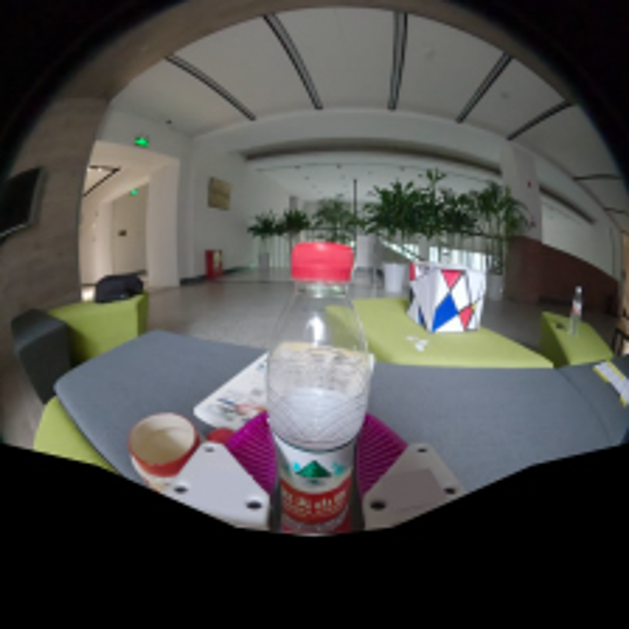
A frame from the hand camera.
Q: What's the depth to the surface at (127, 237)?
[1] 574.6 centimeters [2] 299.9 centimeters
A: [1]
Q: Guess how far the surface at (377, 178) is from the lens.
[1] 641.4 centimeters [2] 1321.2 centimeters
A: [1]
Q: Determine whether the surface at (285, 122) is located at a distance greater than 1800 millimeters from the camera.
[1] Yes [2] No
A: [1]
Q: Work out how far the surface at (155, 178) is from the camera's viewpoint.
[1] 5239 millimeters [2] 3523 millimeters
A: [2]
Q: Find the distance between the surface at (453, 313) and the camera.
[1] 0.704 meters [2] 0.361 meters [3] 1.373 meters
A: [1]
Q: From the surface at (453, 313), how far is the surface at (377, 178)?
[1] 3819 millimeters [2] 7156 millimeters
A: [2]
